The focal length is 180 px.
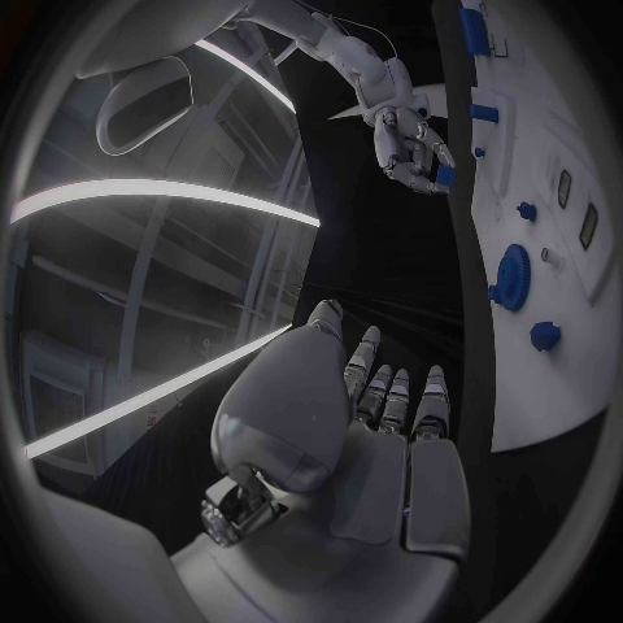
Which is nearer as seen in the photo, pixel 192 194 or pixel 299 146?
pixel 192 194

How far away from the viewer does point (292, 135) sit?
8.638 feet

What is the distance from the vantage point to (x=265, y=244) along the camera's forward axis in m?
2.42

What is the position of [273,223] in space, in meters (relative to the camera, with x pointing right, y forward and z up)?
(-0.615, 2.494, 1.062)

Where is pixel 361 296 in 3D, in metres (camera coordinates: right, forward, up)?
(0.317, 1.173, 0.087)

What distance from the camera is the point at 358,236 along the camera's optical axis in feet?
4.67

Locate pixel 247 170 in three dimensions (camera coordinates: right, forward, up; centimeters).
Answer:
(-96.0, 213.5, 162.8)

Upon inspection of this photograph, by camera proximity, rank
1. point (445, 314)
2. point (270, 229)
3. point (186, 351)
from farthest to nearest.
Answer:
point (270, 229), point (186, 351), point (445, 314)

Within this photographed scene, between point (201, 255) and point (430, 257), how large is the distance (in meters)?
2.26

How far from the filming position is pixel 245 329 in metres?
2.23

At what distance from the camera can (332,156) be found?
1211mm

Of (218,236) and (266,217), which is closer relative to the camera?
(218,236)

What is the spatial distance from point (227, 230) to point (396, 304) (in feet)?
6.73

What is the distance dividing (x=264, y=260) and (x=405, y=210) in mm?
1866

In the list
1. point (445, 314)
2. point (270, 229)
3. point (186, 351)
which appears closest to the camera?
point (445, 314)

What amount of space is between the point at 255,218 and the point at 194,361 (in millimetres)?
1760

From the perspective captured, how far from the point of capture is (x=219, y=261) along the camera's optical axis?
200.5 cm

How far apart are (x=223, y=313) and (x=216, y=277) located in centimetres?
39.1

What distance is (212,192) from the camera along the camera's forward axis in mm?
1197

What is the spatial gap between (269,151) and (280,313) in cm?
209.6

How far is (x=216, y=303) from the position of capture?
6.614ft

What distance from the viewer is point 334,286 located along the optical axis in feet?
4.36
